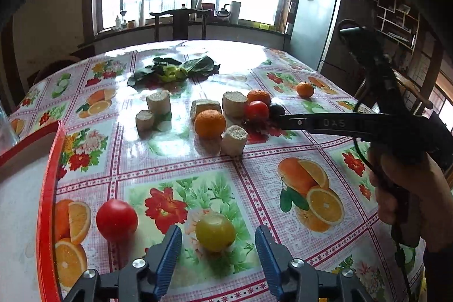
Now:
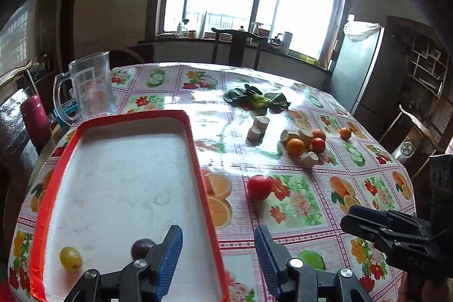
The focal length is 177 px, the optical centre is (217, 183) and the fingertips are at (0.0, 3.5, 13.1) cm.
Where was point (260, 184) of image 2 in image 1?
[113, 215]
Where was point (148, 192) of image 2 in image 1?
[21, 241]
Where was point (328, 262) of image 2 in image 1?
out of view
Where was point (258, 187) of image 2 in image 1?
[111, 220]
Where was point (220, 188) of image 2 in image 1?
[76, 227]
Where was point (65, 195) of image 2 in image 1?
out of view
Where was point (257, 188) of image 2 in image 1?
[110, 223]
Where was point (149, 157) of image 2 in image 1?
[26, 193]
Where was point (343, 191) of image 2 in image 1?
[306, 182]
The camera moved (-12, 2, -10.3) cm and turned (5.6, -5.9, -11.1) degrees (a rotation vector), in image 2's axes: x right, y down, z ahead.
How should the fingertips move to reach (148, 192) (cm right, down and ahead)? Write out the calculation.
Match in image 1: (21, 241)
Lens distortion: too large to triangulate
Depth by eye ≈ 20.6 cm
Right of the camera ≈ -8.5 cm
Down from the camera ≈ 1.2 cm
Offset = (right, down, depth) − fingertips = (-8.5, 1.2, 20.6) − (0.0, 3.5, 13.1) = (-8.5, -2.3, 7.5) cm
Would the fingertips close on that exact spot? no
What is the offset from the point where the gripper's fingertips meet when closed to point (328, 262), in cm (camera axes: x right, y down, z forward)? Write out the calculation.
Match in image 1: out of view, so can't triangulate
Depth by eye ≈ 17.2 cm
Right of the camera ≈ 13.8 cm
Down from the camera ≈ 9.9 cm
Offset = (right, down, depth) − fingertips = (13.8, 9.9, 17.2) − (0.0, 3.5, 13.1) = (13.8, 6.4, 4.1) cm
Would the fingertips close on that exact spot? no
